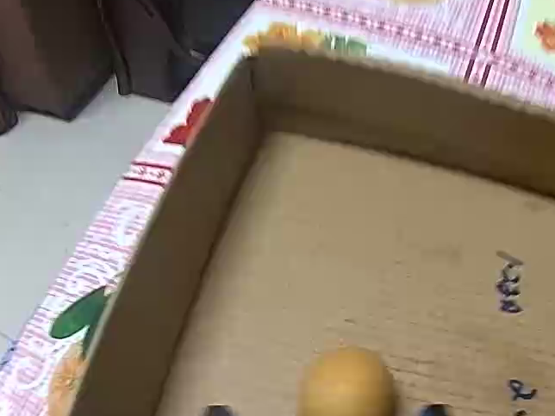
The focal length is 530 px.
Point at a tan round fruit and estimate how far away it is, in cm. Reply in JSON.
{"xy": [349, 388], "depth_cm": 12.7}
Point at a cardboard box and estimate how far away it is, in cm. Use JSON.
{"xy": [339, 201], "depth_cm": 18.2}
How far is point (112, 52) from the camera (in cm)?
121.3
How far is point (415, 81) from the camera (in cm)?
16.5
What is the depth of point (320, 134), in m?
0.193
